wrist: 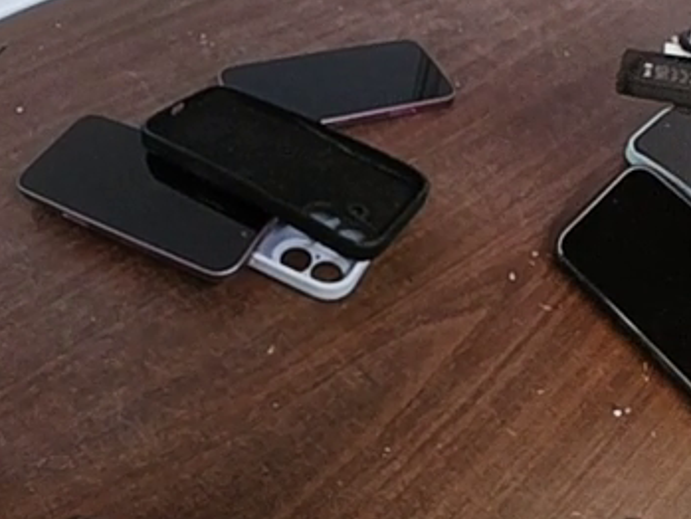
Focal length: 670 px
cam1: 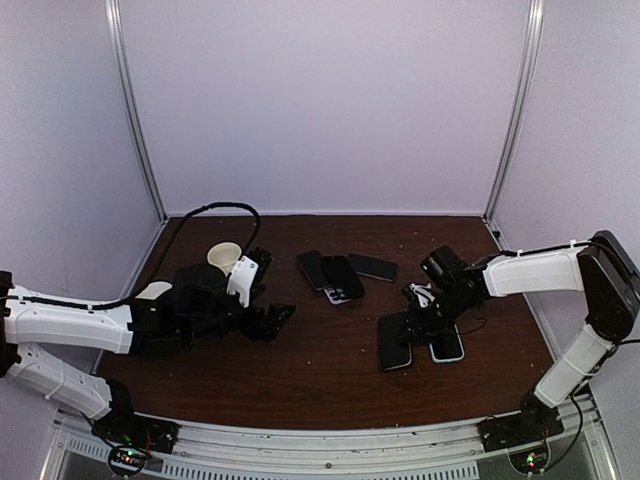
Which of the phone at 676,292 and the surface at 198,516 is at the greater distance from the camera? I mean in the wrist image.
The phone at 676,292.

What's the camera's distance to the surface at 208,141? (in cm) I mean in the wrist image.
Around 36 cm.

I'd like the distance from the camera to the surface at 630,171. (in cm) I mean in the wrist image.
Around 37 cm.

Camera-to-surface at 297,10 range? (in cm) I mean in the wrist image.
Around 49 cm.

